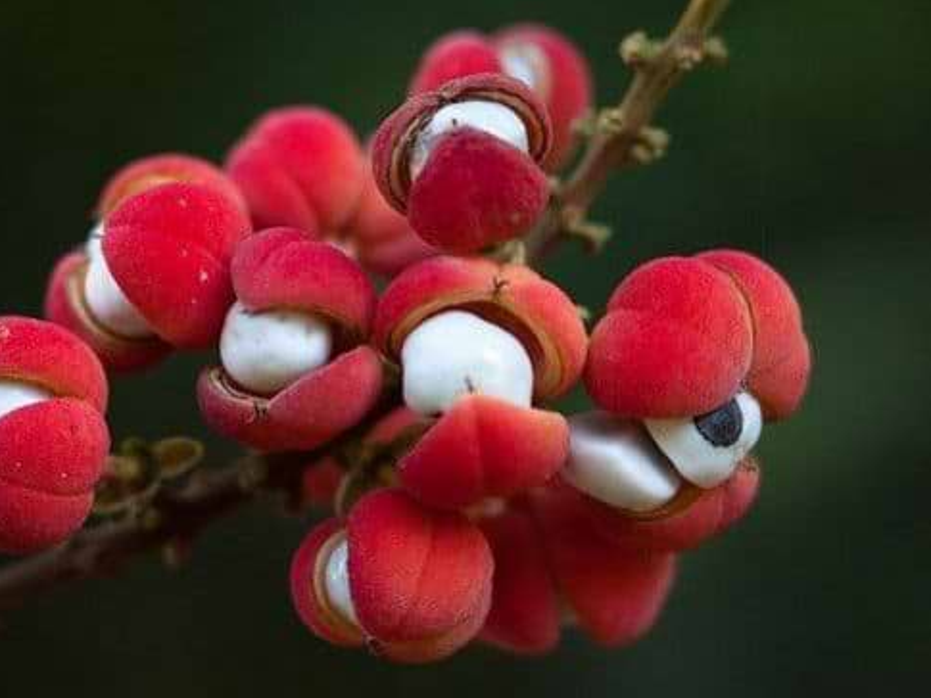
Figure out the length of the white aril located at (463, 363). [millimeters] Approx. 11 millimeters.
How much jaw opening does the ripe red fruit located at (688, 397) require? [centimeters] Approx. 1.7 centimeters.
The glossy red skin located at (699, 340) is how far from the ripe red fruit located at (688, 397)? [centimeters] Approx. 0.5 centimeters.
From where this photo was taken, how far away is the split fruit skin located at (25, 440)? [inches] Approx. 9.2 inches.
